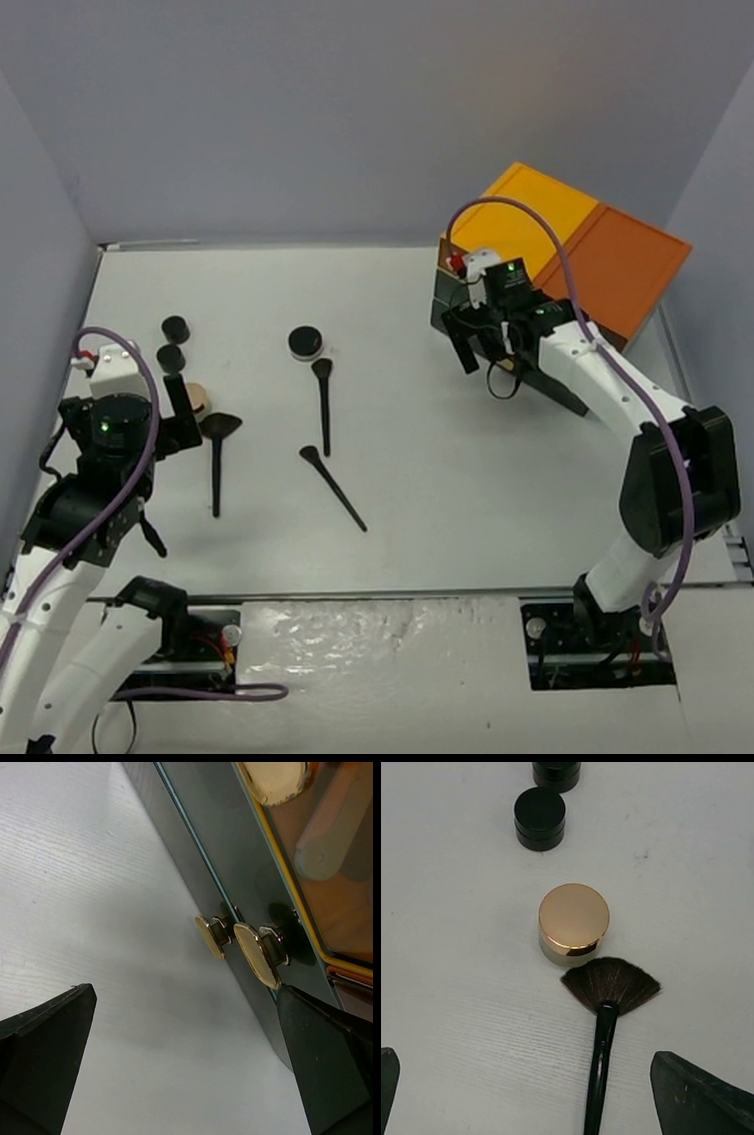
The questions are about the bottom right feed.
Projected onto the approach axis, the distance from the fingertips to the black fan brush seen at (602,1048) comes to 0.113 meters.
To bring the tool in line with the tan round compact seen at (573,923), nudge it right.
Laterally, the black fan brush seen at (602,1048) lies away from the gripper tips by 0.054 meters to the right.
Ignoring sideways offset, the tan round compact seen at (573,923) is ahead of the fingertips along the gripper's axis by 0.178 meters.
